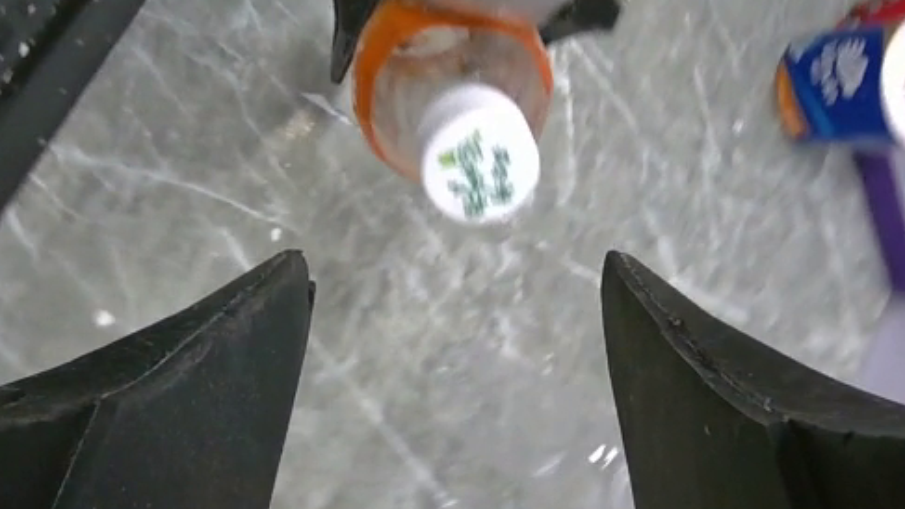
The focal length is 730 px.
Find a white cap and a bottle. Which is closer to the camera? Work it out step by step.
White cap: at (474, 129), depth ≈ 17.4 cm
Bottle: at (454, 86), depth ≈ 19.4 cm
Compare the depths: 17.4 < 19.4
Answer: white cap
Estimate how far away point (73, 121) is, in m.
0.404
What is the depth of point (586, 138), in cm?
55.8
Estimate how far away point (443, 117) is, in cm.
17.8
